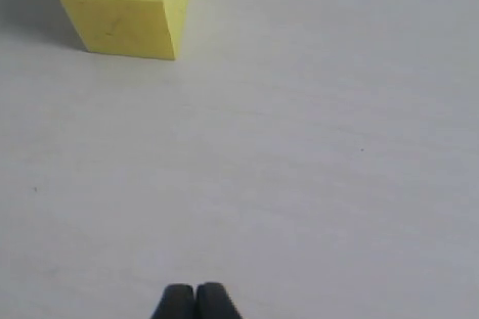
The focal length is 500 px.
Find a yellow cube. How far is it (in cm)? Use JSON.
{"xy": [125, 2], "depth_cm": 27.8}
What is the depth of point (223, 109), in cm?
31.5
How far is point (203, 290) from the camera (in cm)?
11.2
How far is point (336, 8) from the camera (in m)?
0.329
